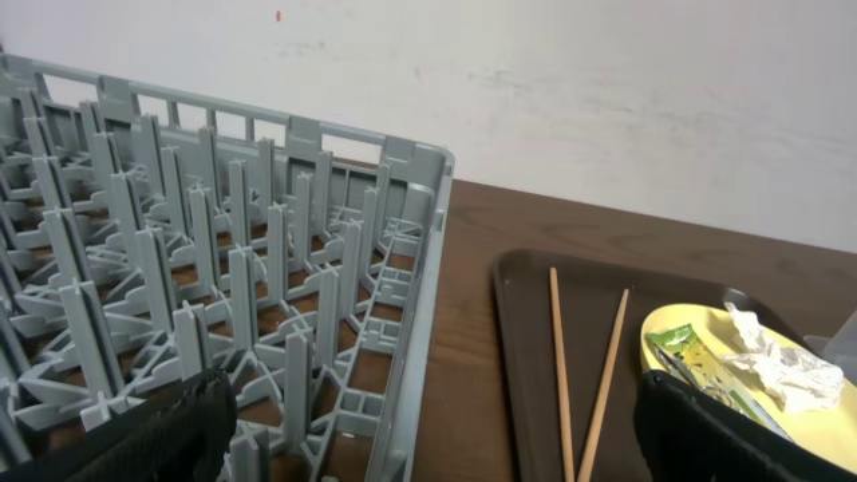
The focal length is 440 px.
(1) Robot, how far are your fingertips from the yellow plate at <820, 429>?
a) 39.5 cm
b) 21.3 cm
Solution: a
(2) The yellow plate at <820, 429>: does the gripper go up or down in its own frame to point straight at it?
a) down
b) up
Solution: a
